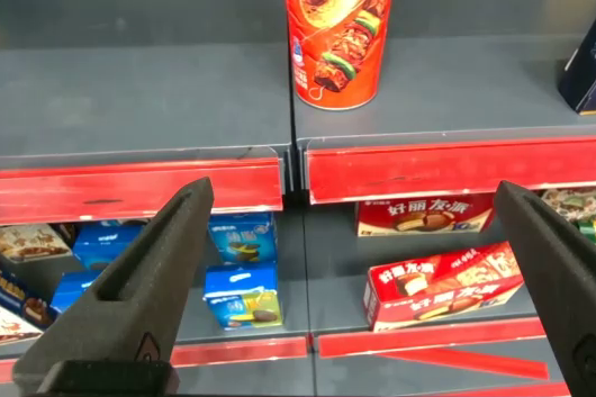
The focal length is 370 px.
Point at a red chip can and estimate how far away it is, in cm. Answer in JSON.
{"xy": [337, 27], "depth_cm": 24.5}
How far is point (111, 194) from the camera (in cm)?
26.4
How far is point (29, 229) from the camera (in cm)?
60.9
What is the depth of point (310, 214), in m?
0.755
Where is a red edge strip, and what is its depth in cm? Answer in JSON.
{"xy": [487, 363], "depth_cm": 97.1}
